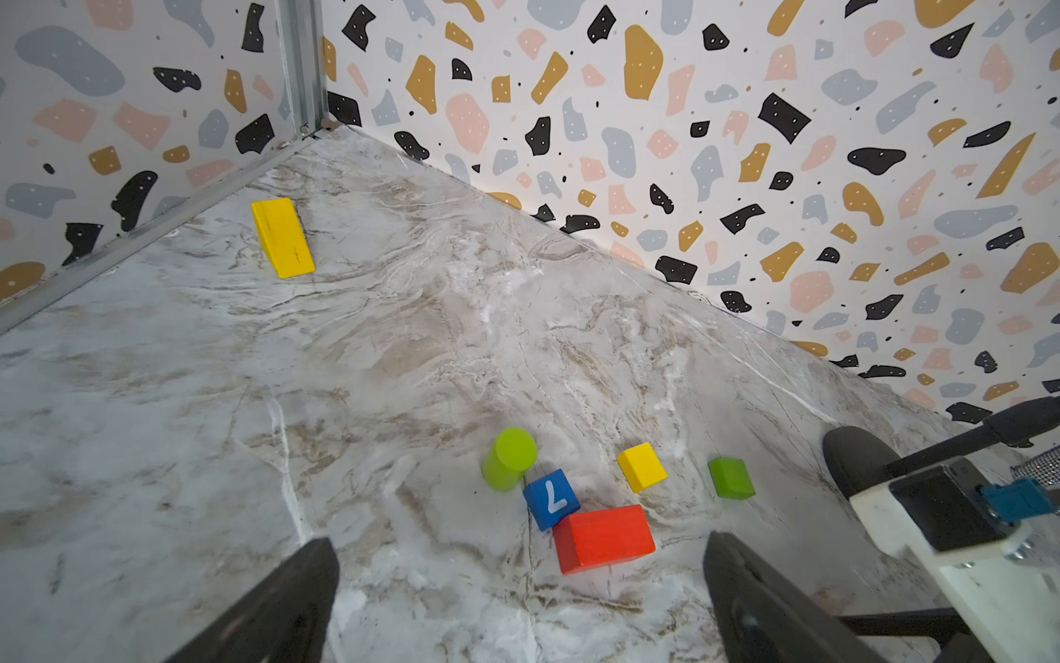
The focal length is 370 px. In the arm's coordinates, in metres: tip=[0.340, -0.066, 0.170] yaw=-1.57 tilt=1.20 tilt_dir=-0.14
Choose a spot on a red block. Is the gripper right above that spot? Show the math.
Red block: pixel (598, 537)
Where the gripper would land: (426, 638)
Error right in the image ≈ 0.099 m
Error up in the image ≈ 0.049 m
Image right, in the arm's axes = (cos(yaw), sin(yaw)) = (cos(-1.57), sin(-1.57)) = (0.001, -1.000)
Image up, in the arm's axes = (-sin(yaw), cos(yaw)) = (1.000, 0.001)
Move = error right × image right + error up × image up = 0.099 × (0.001, -1.000) + 0.049 × (1.000, 0.001) = (0.049, -0.099) m
New position = tip + move = (0.340, -0.066) + (0.049, -0.099) = (0.389, -0.165) m
Distance to move = √(0.049² + (-0.099)²) = 0.110 m
Lined up (within 0.02 m)? 0.110 ≥ 0.02, so no
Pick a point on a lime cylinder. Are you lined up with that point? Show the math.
Lime cylinder: pixel (513, 454)
Where the gripper would land: (426, 638)
Error right in the image ≈ 0.038 m
Error up in the image ≈ 0.090 m
Image right, in the arm's axes = (cos(yaw), sin(yaw)) = (cos(-1.57), sin(-1.57)) = (0.001, -1.000)
Image up, in the arm's axes = (-sin(yaw), cos(yaw)) = (1.000, 0.001)
Move = error right × image right + error up × image up = 0.038 × (0.001, -1.000) + 0.090 × (1.000, 0.001) = (0.090, -0.038) m
New position = tip + move = (0.340, -0.066) + (0.090, -0.038) = (0.430, -0.104) m
Distance to move = √(0.090² + (-0.038)²) = 0.098 m
Lined up (within 0.02 m)? 0.098 ≥ 0.02, so no
